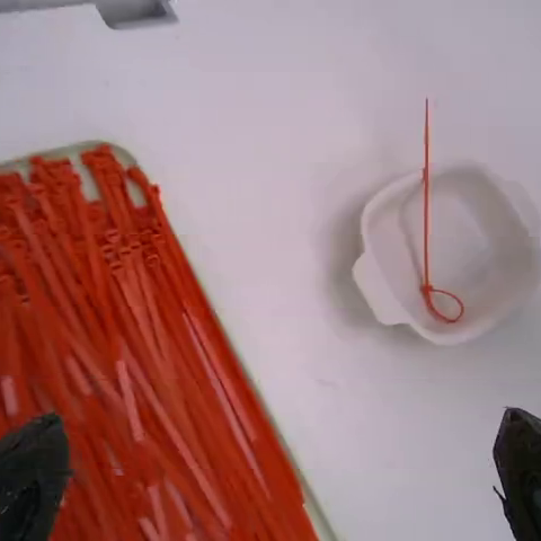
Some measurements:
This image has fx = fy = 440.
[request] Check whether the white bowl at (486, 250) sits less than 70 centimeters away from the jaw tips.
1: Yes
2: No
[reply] 1: Yes
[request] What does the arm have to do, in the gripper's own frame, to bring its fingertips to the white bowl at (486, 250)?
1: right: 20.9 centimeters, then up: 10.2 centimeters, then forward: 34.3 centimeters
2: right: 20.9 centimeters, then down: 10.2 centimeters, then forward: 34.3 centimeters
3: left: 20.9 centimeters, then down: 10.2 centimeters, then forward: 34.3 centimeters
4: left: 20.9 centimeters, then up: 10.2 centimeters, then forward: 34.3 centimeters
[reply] 2: right: 20.9 centimeters, then down: 10.2 centimeters, then forward: 34.3 centimeters
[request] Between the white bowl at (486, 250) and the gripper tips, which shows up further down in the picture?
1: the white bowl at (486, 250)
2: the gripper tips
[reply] 2: the gripper tips
